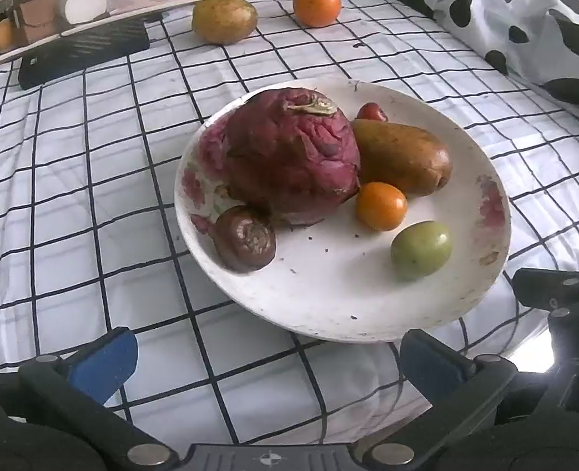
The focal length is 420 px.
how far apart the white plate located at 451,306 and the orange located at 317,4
33.4 centimeters
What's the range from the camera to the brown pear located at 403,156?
23.8 centimeters
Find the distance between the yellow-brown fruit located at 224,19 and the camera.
34.8 centimeters
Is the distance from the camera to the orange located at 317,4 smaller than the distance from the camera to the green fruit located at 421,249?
no
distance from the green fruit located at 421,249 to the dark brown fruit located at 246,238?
9.3 centimeters
